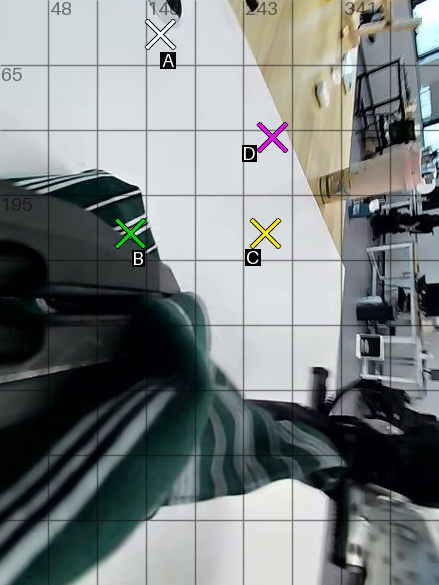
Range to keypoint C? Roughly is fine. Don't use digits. Four hundred thirteen millimetres.
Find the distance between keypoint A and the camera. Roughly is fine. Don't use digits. Two hundred fifty-two millimetres.
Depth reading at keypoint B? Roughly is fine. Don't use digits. One hundred eighty-nine millimetres.
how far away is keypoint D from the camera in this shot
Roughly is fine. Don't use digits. Four hundred thirty-four millimetres.
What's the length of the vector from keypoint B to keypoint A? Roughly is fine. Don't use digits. One hundred ninety-seven millimetres.
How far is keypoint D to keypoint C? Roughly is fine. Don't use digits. One hundred forty-seven millimetres.
